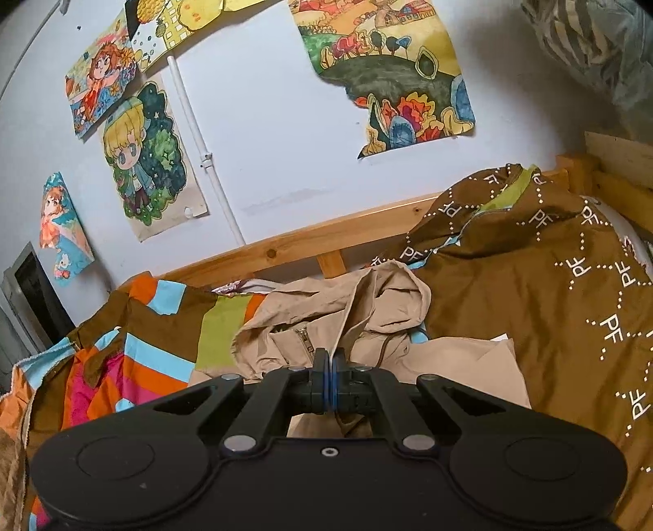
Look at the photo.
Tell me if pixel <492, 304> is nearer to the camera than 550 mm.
Yes
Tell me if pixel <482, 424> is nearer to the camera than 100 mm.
Yes
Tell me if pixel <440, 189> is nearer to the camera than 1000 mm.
Yes
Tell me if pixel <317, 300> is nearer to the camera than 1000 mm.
Yes
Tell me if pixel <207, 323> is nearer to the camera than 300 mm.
No
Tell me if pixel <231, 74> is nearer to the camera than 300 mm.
No
